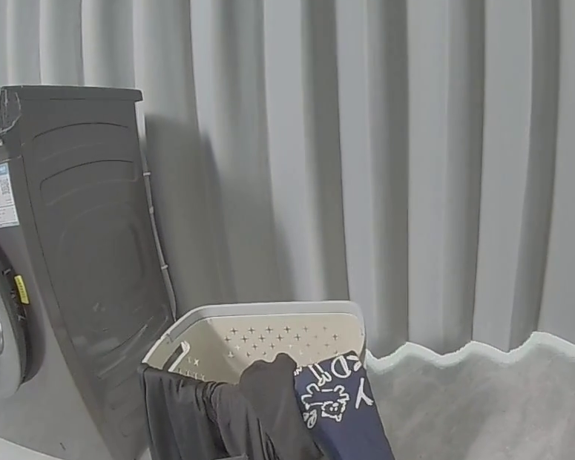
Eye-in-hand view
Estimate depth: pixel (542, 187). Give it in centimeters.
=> That's 90.2 cm.
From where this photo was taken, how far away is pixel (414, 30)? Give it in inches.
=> Estimated at 36.7 in.
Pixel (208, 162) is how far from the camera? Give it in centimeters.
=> The camera is 117.0 cm from pixel (208, 162).
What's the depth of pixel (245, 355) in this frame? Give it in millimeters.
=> The camera is 860 mm from pixel (245, 355).
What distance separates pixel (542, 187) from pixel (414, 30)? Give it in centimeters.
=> Looks like 55.7 cm.
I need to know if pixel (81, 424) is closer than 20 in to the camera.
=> No
